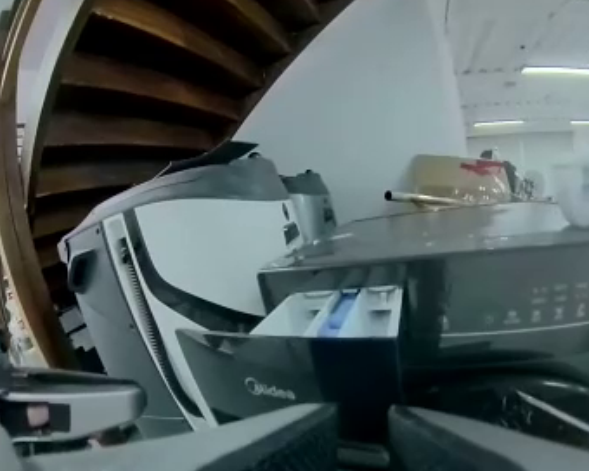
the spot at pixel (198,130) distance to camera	1.72 m
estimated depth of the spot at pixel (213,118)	1.64 m
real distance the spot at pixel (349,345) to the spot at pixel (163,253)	0.54 m
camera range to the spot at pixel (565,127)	3.26 m
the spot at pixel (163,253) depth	0.58 m
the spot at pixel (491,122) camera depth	3.75 m
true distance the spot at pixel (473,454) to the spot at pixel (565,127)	6.32 m
